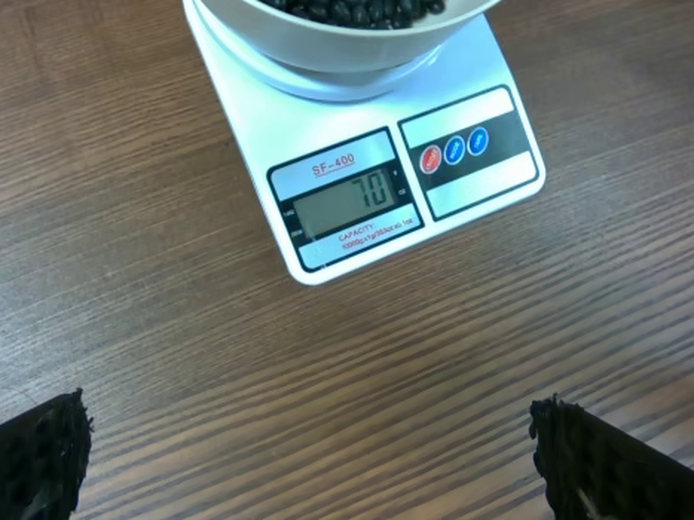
horizontal and vertical fingertip correction for the white bowl at pixel column 327, row 49: 0.2 cm right; 6.2 cm up
gripper translation to the scale at pixel column 393, row 153: 3.6 cm right; 1.0 cm up; 17.4 cm forward
the white bowl at pixel column 327, row 49 ahead of fingertips along the approach axis: 12.1 cm
